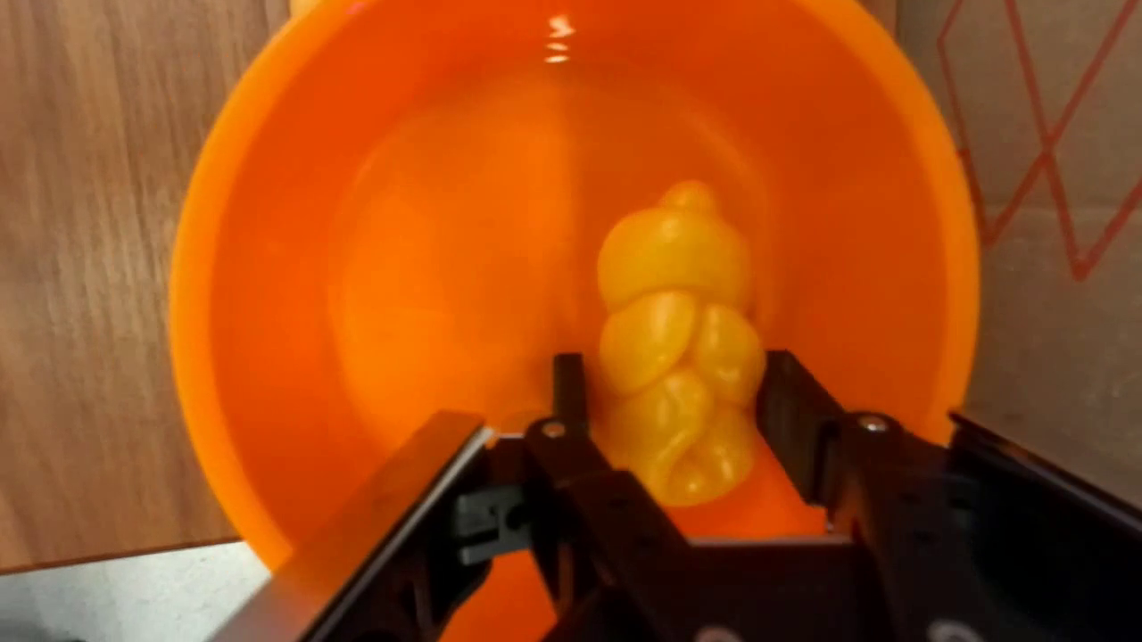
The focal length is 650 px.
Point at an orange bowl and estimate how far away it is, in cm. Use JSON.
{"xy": [446, 135], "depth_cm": 15.9}
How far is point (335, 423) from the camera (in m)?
0.161
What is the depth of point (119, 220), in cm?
15.5
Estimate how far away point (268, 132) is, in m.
0.132
